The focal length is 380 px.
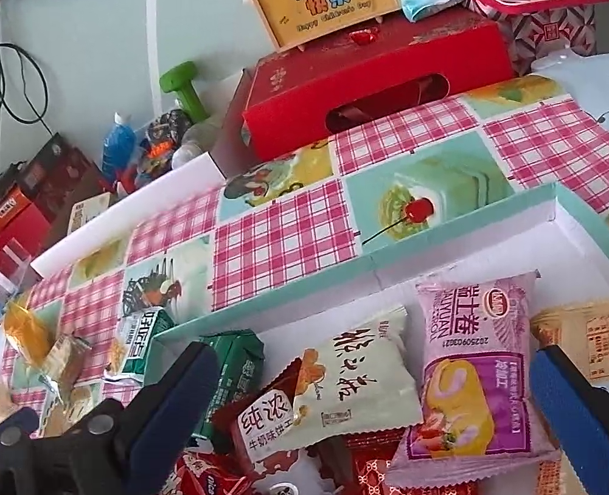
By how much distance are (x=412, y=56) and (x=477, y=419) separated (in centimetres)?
39.5

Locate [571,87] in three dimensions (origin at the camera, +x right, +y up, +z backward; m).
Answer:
(0.239, 0.149, -0.256)

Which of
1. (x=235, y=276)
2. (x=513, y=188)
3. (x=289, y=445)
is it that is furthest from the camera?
(x=235, y=276)

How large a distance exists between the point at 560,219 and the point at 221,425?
22.9cm

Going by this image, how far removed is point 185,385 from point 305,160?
11.06 inches

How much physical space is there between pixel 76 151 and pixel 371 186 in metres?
0.740

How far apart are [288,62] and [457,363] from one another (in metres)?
0.501

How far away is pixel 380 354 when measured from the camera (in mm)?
169

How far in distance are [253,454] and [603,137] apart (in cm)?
31.6

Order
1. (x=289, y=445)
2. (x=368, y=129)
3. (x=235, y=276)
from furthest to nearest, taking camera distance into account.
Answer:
(x=368, y=129) → (x=235, y=276) → (x=289, y=445)

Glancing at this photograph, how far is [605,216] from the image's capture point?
175 mm

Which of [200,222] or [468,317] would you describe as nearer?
[468,317]

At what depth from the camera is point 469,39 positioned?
1.183ft

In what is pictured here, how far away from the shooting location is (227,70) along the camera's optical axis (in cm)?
62.9

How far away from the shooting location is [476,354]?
0.132 metres

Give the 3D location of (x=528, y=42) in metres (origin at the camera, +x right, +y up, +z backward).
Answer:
(0.301, 0.291, -0.397)

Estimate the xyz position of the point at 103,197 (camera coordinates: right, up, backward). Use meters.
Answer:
(-0.360, 0.083, -0.594)

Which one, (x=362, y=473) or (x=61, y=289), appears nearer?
(x=362, y=473)

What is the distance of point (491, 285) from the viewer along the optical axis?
15.8cm

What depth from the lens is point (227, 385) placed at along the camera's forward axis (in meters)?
0.201

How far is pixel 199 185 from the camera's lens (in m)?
0.425

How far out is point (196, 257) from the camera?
333mm

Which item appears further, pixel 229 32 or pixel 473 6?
pixel 229 32
